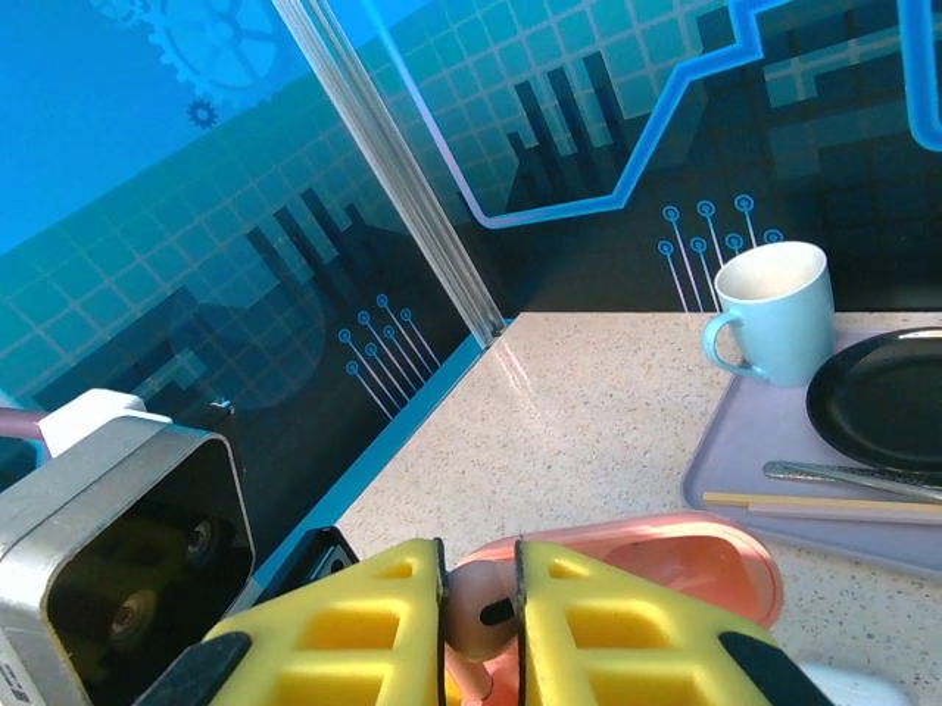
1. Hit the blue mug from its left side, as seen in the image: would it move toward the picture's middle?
No.
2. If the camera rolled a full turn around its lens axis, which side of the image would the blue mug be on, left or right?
Right.
